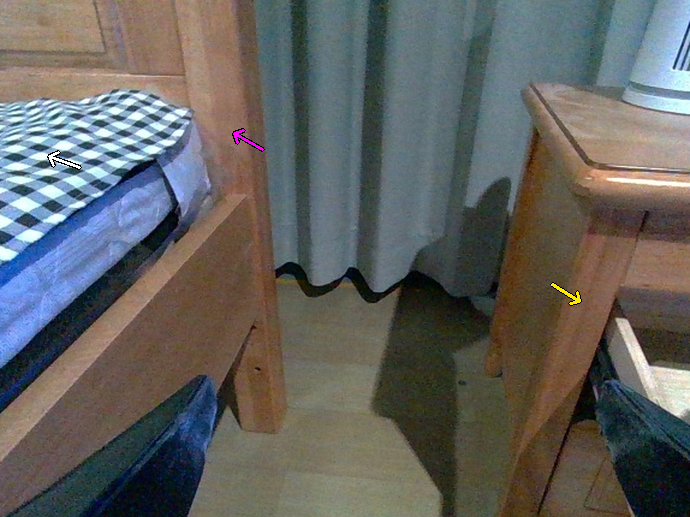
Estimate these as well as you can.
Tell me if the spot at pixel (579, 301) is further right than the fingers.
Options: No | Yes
Yes
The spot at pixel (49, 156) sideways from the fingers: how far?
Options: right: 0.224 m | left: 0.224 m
left: 0.224 m
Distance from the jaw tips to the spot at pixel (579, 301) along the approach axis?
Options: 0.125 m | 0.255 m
0.255 m
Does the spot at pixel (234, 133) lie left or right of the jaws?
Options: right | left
left
